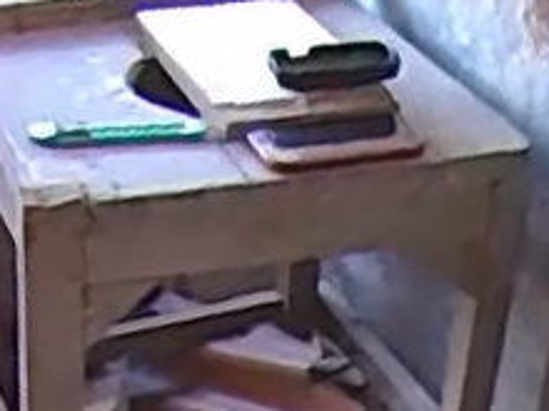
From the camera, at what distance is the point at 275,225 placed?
1224 millimetres

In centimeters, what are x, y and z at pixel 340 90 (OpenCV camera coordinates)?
(5.6, -9.7, 130.1)

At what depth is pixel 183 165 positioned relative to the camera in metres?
1.22

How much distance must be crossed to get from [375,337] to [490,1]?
1.498 feet

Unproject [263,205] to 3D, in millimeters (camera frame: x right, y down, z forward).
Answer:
(-9, 0, 1184)

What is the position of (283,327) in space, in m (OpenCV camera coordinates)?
(0.010, 0.142, 1.756)

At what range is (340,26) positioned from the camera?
5.177 feet

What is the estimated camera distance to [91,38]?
1.48 m

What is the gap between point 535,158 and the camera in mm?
1230

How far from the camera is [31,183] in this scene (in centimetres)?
120.7

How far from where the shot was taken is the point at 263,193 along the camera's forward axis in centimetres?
117.4

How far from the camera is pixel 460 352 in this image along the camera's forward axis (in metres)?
1.34

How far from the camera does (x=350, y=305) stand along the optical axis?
1.66 m
